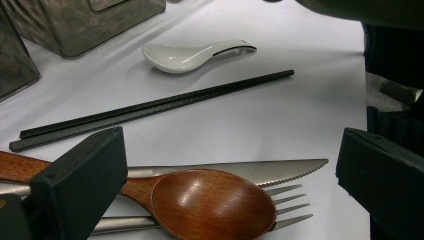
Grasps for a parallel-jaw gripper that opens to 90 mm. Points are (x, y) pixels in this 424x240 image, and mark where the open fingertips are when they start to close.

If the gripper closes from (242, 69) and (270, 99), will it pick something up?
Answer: No

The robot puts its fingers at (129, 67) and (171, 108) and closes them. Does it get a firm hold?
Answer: No

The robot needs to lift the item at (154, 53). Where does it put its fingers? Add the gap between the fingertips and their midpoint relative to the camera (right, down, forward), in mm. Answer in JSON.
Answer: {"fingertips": [[206, 40], [247, 67]], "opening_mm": 61, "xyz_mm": [15, -73, 235]}

